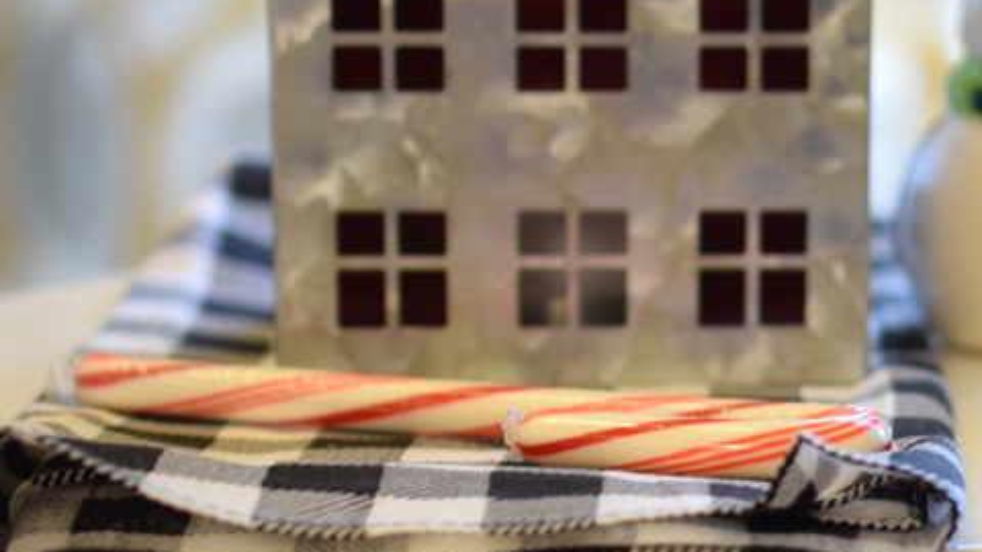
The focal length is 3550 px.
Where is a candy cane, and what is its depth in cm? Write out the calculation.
Position in the image: (485, 414)
Opposite edges: (72, 379), (886, 440)
Apparent span = sqrt((886 - 72)^2 + (440 - 379)^2) = 816 px
Physical span: about 14.7 cm
Distance from the camera = focal length * physical span / apparent span = 3550 * 14.7 / 816 = 64.0 cm
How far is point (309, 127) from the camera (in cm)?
68.4
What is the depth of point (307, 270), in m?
0.69
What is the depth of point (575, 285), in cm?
69.4
